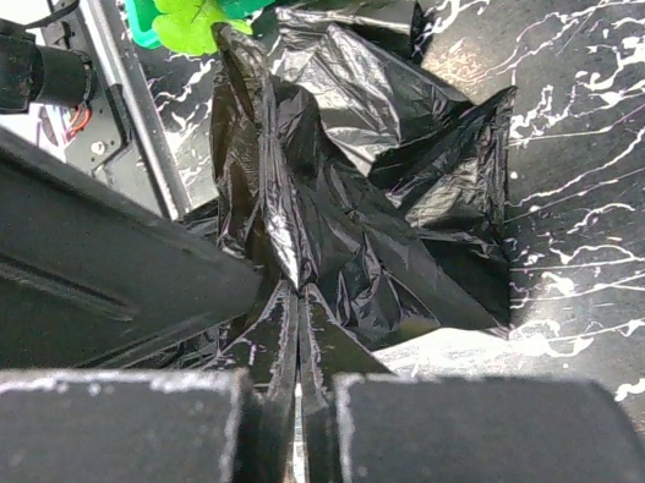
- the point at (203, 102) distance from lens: 46.7cm
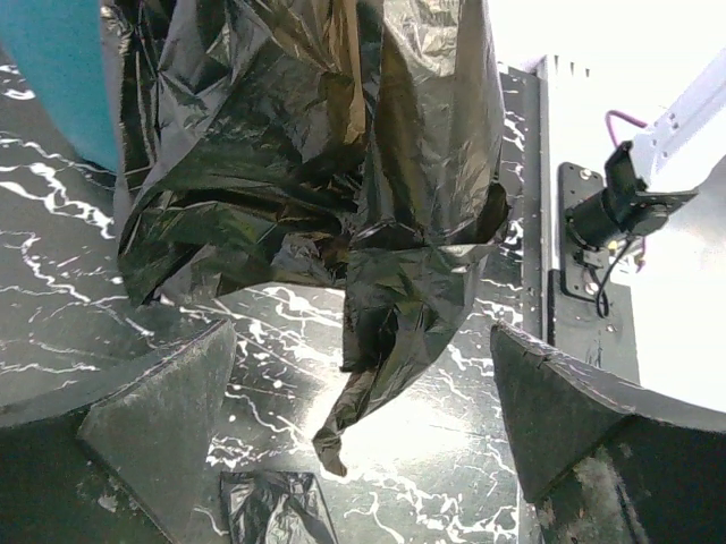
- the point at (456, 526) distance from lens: 41.1cm
